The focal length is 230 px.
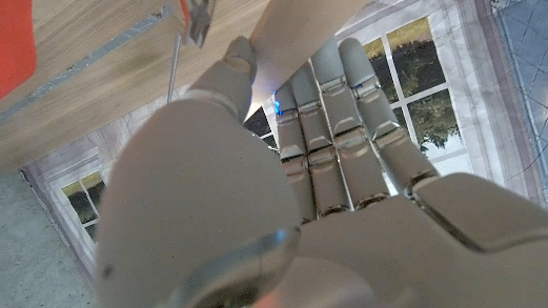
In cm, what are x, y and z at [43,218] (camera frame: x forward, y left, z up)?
(85.0, 78.2, -20.2)

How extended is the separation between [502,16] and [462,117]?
169mm

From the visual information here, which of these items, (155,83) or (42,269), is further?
(42,269)

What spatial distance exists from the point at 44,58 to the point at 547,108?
748mm

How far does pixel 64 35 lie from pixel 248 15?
215 mm

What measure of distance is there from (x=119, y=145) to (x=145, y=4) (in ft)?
1.72

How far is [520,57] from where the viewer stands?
0.39 m

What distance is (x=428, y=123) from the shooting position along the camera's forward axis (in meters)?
0.45

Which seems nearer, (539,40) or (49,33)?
(49,33)

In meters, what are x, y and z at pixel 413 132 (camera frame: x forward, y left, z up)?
(0.455, -0.283, 0.039)

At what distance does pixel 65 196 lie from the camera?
0.78 metres

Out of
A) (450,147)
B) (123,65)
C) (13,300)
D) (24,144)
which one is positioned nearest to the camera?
(123,65)

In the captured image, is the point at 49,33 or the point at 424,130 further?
the point at 424,130

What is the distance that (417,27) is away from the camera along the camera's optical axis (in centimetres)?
43.0

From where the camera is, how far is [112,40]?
290 millimetres

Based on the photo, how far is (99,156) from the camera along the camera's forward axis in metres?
0.70

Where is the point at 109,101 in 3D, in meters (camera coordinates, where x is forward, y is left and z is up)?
(0.491, 0.324, 0.096)

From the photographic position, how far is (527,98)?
1.297 ft

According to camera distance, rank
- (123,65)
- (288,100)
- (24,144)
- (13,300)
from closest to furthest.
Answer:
(288,100) < (123,65) < (24,144) < (13,300)

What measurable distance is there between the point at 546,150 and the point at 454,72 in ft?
0.69

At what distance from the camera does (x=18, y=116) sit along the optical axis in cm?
40.0

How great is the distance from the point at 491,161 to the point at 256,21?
1.621 ft

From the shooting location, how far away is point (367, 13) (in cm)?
45.2
